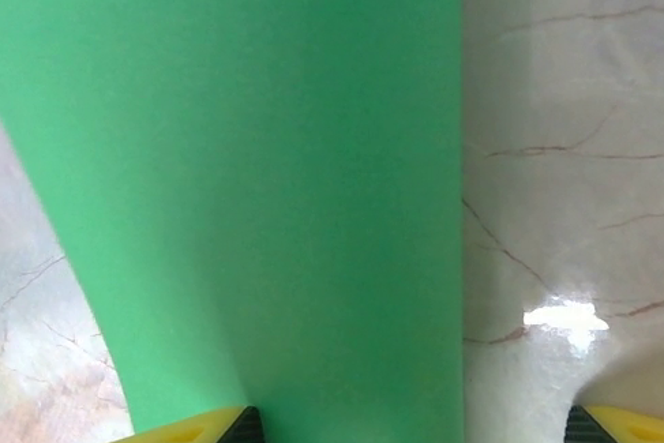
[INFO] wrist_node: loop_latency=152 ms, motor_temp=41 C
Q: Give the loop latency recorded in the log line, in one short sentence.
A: The loop latency is 152 ms.
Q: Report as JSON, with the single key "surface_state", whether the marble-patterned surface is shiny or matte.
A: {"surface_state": "shiny"}
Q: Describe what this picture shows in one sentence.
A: A smooth green sheet-like object lies over a glossy, pale marble-patterned surface with reddish-brown veins, with two yellow and black gripper fingertips at the bottom edge.
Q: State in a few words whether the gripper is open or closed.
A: The gripper is open.
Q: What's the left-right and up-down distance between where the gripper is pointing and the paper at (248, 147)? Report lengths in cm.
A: 2.9 centimetres left and 4.4 centimetres up should do it.
